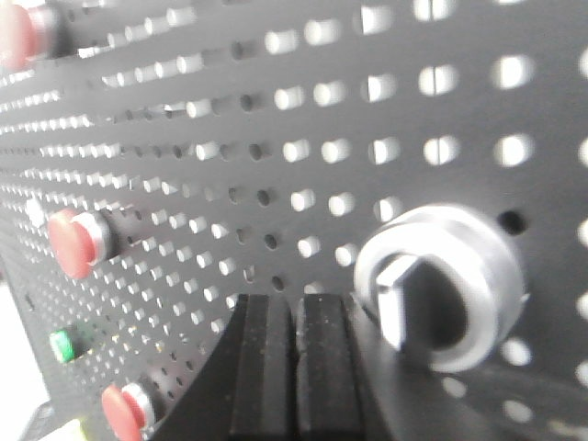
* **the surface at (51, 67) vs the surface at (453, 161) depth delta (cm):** 13.6
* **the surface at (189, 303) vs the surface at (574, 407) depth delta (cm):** 10.8
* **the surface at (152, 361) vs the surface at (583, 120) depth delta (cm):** 17.4
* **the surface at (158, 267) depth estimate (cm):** 22.7
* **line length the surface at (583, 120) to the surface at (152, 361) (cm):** 24.8
